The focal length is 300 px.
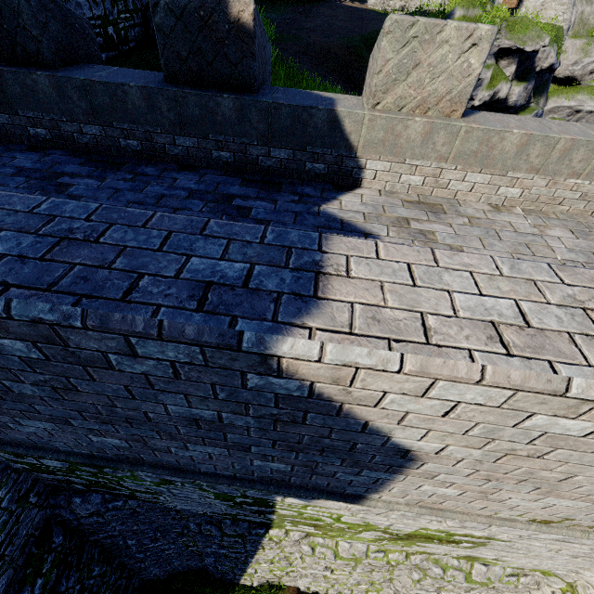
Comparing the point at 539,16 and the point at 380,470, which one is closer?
the point at 380,470

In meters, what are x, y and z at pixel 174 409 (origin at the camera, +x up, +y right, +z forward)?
(-0.76, -0.83, 2.01)

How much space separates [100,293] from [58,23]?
5.52 m

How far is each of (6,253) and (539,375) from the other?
276 centimetres

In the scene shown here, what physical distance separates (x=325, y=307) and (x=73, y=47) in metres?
6.21

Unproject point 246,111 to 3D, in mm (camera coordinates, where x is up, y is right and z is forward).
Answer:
(2654, -725, 4258)

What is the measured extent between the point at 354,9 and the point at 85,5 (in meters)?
25.1

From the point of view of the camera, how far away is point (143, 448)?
9.05ft

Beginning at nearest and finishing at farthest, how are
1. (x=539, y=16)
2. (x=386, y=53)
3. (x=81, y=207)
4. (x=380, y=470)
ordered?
(x=81, y=207) → (x=380, y=470) → (x=386, y=53) → (x=539, y=16)

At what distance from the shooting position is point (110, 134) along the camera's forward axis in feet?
15.4

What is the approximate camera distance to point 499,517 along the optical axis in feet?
10.0

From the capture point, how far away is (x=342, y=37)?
18.2 metres

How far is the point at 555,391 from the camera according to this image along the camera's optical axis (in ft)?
4.44

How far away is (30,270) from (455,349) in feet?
7.12

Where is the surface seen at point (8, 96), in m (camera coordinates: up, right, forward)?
(3.02, -4.33, 4.46)

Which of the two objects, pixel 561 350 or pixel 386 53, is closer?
pixel 561 350

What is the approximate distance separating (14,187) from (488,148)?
6569 mm

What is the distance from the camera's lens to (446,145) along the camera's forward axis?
14.0ft

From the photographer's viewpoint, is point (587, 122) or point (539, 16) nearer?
point (539, 16)

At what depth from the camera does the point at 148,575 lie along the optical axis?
11.1 meters

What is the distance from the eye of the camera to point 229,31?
387cm

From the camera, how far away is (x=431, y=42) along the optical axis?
12.2ft

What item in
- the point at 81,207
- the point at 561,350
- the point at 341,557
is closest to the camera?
the point at 561,350
